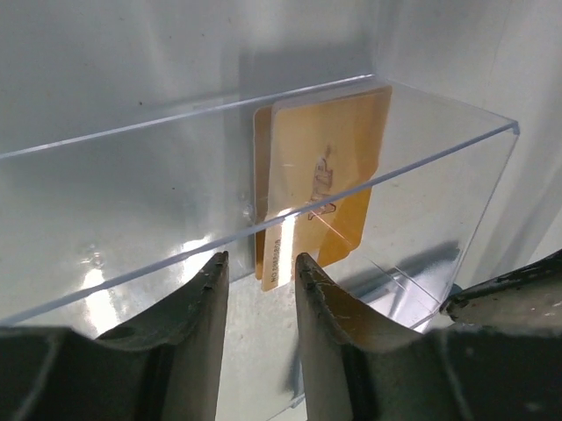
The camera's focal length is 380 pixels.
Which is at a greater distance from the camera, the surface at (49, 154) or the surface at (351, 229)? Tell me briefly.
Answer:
My answer is the surface at (351, 229).
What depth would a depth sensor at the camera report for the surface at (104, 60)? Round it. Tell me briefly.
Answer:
I'd estimate 10 cm.
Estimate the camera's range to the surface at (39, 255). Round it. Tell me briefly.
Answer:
About 12 cm.
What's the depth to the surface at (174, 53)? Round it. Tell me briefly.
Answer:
Roughly 11 cm.
